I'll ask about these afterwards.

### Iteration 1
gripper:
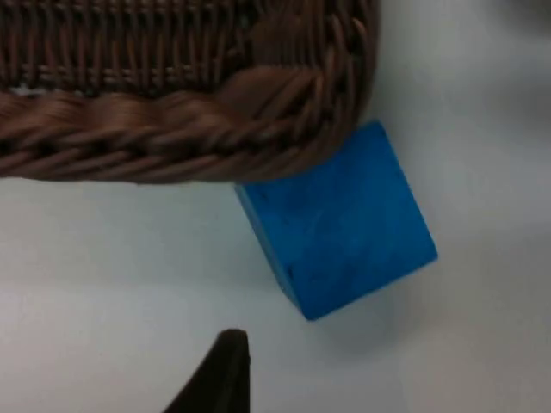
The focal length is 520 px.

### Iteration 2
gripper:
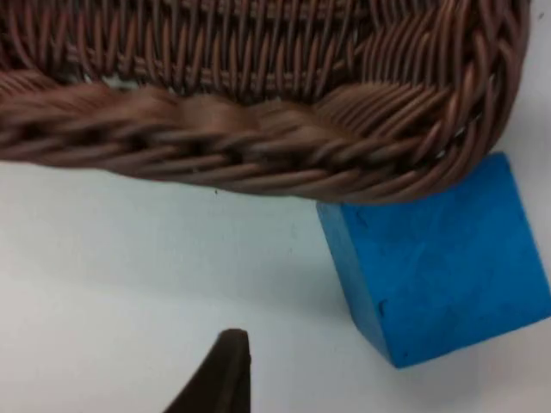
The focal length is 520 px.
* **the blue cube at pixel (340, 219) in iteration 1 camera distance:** 169 mm
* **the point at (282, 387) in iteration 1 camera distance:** 220 mm
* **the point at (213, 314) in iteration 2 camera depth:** 190 mm
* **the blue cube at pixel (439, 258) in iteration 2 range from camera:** 147 mm
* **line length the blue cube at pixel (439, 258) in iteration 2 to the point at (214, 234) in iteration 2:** 81 mm
